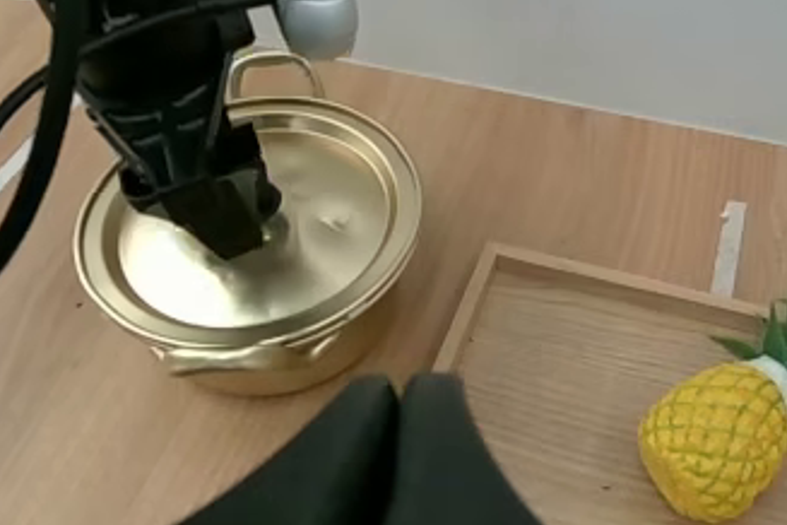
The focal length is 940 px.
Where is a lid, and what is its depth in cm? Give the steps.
Location: (340, 244)
Opposite edges: (104, 308), (406, 154)
Size in the image = sqrt((406 - 104)^2 + (308 - 154)^2) = 339 px
Actual size: about 16.3 cm
Depth = focal length * actual size / size in the image = 940 * 16.3 / 339 = 45.2 cm
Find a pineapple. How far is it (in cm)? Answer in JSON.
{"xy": [713, 441], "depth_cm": 38.6}
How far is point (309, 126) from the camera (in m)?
0.515
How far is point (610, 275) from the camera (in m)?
0.499
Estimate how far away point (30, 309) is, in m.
0.516
